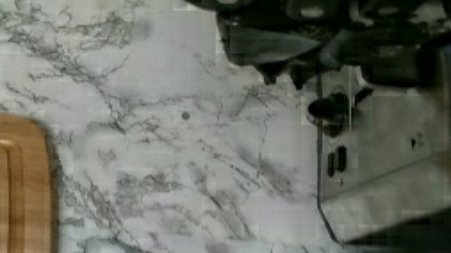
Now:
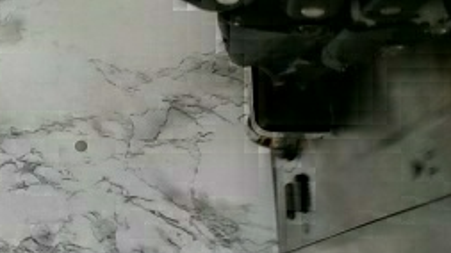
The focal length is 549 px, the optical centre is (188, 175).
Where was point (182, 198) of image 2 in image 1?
[252, 159]
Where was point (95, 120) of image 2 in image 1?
[196, 98]
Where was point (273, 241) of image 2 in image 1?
[313, 194]
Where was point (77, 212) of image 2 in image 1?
[181, 162]
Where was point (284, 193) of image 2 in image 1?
[327, 159]
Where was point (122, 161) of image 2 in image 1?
[213, 129]
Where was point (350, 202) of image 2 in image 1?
[372, 165]
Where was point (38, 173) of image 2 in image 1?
[156, 133]
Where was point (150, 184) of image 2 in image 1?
[231, 147]
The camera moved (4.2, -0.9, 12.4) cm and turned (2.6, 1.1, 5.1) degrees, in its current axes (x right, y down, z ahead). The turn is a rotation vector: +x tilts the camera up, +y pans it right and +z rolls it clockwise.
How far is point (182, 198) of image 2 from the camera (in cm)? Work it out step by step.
Same point in image 1: (252, 159)
Lens distortion: small
Corrected for the turn = (252, 159) rotated by (-2.6, -1.1, -5.1) degrees = (241, 179)
Disparity in x = 241 - 182 = 59 px
Pixels from centre = 241 - 188 = 53 px
Depth = (focal length * move right - pixels from centre * move ahead) / disparity = (549 * 4.2 - 53 * 12.4) / 59 = (2305.8 - 657.2) / 59 = 1648.6 / 59 = 27.9 cm
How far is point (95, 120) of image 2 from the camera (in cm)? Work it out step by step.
Same point in image 1: (196, 98)
Lens distortion: small
Corrected for the turn = (196, 98) rotated by (-2.6, -1.1, -5.1) degrees = (180, 123)
Disparity in x = 180 - 95 = 85 px
Pixels from centre = 180 - 188 = -8 px
Depth = (focal length * move right - pixels from centre * move ahead) / disparity = (549 * 4.2 - (-8) * 12.4) / 85 = (2305.8 - (-99.2)) / 85 = 2405 / 85 = 28.3 cm
